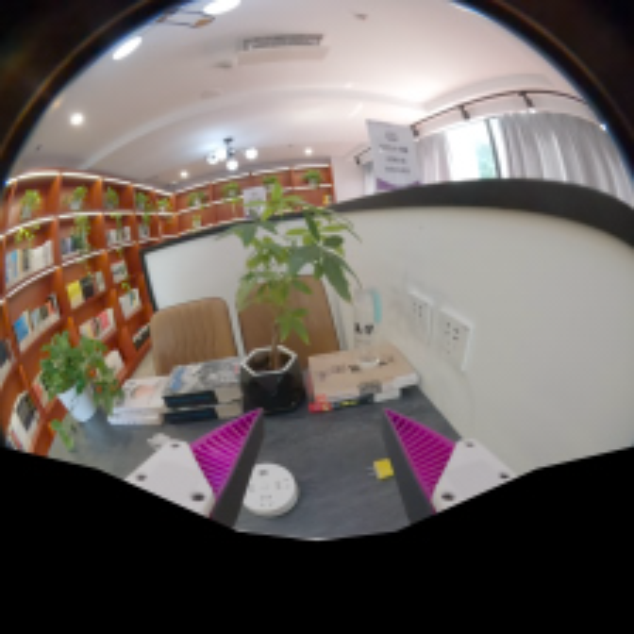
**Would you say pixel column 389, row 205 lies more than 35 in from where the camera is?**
no

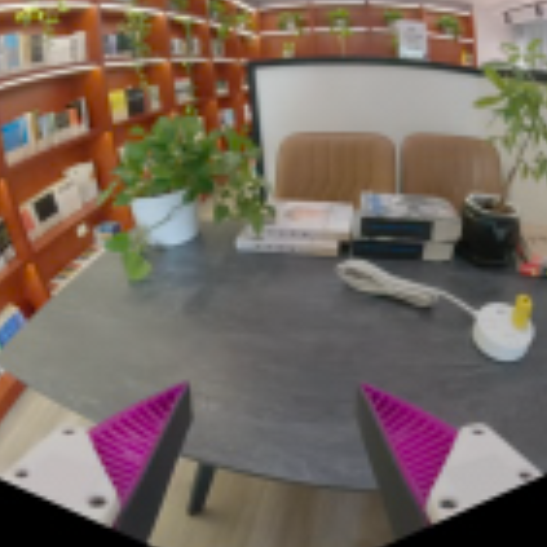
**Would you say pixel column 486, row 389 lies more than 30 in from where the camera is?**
no

